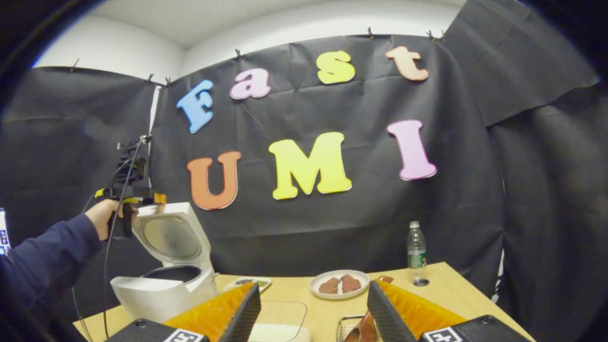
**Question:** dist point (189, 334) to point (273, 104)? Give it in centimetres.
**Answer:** That's roughly 113.4 centimetres.

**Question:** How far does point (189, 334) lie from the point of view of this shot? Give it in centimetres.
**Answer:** 5.6 centimetres.

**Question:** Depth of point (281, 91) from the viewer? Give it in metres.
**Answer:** Roughly 1.103 metres from the viewpoint.

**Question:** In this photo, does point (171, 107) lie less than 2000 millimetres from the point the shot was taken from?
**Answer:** yes

